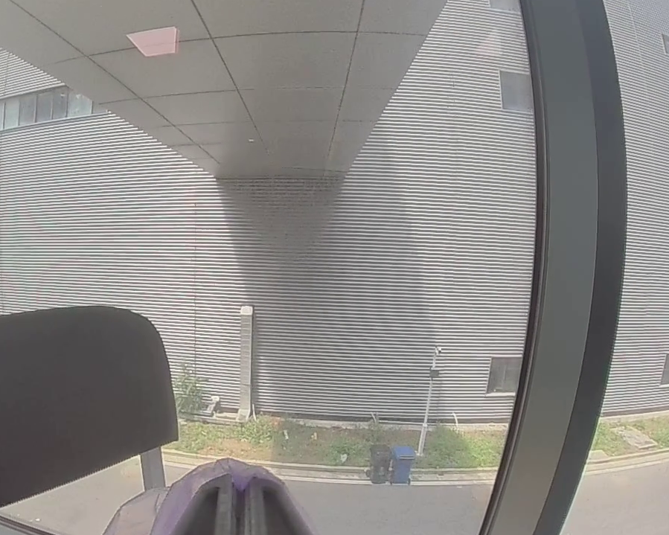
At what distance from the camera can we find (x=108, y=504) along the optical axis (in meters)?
0.722

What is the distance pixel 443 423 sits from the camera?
75.9cm

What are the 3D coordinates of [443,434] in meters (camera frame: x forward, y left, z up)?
(0.761, -0.235, -0.334)

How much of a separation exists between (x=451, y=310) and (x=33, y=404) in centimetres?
68.8

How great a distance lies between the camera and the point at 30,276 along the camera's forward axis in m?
0.678

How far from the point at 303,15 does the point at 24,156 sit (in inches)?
26.04

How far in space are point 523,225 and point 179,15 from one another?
0.751m

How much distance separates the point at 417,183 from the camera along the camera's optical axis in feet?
2.363

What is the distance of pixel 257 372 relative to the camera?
2.403ft

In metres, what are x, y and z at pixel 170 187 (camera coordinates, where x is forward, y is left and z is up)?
(0.690, 0.309, 0.158)

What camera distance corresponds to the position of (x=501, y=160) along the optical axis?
0.723 metres

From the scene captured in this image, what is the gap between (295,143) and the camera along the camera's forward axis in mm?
694

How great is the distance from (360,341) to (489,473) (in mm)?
420

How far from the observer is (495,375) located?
0.753m

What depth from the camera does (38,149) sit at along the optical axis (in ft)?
2.154

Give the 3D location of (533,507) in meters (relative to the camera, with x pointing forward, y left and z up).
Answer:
(0.628, -0.391, -0.430)

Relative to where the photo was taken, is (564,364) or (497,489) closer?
(564,364)

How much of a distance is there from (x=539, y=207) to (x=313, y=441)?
0.633 m

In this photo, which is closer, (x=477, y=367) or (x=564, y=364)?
(x=564, y=364)

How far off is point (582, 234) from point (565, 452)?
35.9 centimetres

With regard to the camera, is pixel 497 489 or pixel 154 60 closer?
pixel 154 60
